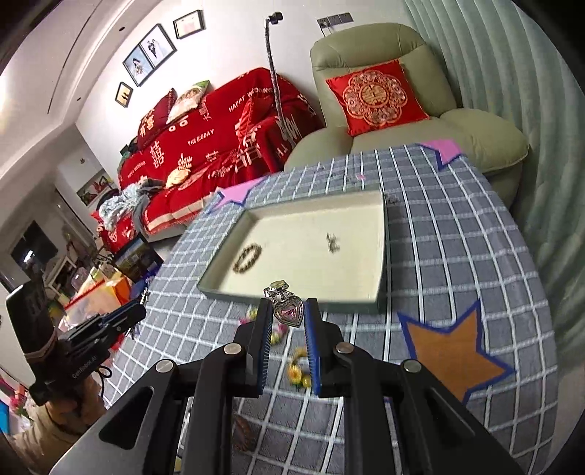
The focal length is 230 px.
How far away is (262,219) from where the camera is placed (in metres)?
0.482

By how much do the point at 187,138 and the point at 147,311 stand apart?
176.8 cm

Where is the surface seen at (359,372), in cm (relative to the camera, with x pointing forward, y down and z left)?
(6.1, 3.9, -2.3)

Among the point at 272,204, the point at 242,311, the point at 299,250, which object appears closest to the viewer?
the point at 242,311

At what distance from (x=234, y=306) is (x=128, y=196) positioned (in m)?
2.653

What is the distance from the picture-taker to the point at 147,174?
206.4 cm

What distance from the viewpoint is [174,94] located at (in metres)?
1.606

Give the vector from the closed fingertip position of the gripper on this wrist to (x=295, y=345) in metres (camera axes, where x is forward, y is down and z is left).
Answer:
(0.126, 0.079, -0.009)

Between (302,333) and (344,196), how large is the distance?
0.784 feet

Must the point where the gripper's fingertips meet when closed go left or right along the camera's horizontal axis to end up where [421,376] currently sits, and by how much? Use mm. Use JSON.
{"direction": "right", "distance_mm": 42}

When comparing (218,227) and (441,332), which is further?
(218,227)

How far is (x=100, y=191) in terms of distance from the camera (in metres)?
2.923

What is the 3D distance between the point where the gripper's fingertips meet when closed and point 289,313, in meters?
0.002

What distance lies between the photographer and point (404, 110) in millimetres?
767

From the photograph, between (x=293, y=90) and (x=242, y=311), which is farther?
(x=293, y=90)

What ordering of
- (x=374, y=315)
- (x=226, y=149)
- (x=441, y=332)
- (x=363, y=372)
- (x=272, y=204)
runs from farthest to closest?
(x=226, y=149)
(x=272, y=204)
(x=374, y=315)
(x=441, y=332)
(x=363, y=372)

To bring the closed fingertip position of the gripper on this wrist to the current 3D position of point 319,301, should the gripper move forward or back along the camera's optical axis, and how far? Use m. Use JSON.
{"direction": "forward", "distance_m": 0.118}

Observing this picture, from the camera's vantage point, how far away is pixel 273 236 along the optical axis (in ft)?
1.374

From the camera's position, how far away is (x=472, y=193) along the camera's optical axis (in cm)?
28.0

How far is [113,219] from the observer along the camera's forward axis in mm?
1992

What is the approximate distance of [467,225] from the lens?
0.254 metres

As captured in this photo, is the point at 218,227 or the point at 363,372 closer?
the point at 363,372

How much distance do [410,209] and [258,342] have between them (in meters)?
0.339

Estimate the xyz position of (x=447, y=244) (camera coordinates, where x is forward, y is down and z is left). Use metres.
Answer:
(0.252, -0.007, -0.221)

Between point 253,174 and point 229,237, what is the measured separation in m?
0.710

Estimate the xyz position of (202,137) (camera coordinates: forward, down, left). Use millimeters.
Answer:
(1629, -948, 711)

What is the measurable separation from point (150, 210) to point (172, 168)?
0.538 metres
